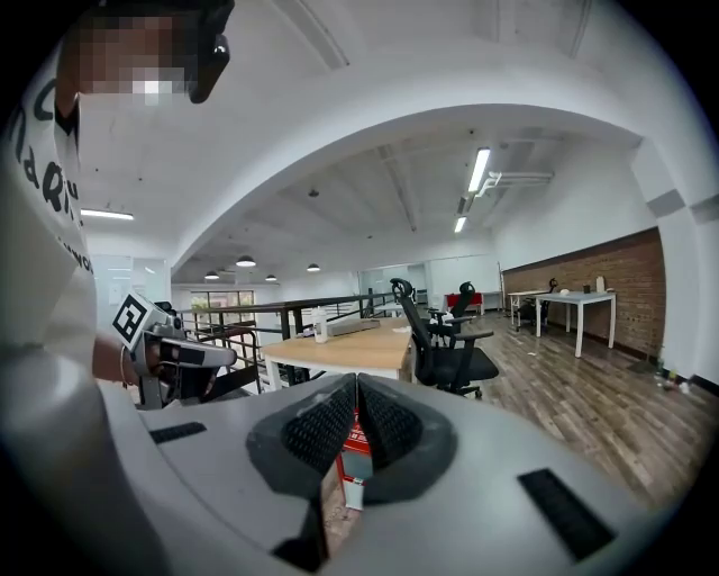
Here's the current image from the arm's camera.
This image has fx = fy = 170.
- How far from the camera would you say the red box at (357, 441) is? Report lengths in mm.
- 463 mm
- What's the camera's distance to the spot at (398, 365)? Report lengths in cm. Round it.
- 59 cm
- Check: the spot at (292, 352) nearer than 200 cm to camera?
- Yes
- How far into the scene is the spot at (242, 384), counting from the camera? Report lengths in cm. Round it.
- 104 cm
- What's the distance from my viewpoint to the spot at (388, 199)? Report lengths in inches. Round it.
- 162 in
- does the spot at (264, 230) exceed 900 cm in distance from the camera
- No
